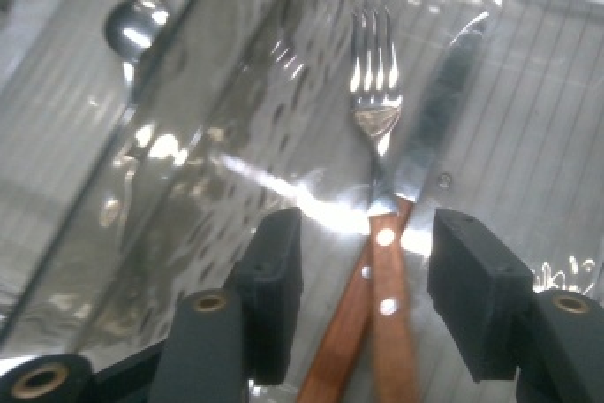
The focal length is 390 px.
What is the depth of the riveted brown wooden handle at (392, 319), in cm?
14.1
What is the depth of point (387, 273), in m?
0.15
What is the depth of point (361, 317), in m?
0.16
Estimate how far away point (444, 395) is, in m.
0.16
